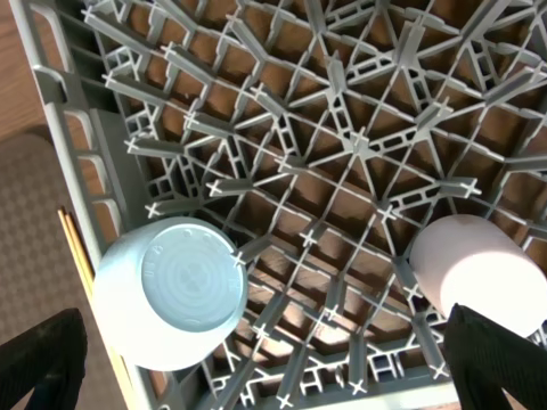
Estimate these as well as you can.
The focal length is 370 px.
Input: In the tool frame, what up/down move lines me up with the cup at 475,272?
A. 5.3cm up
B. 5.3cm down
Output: B
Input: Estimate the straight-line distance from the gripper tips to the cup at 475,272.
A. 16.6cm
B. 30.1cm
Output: A
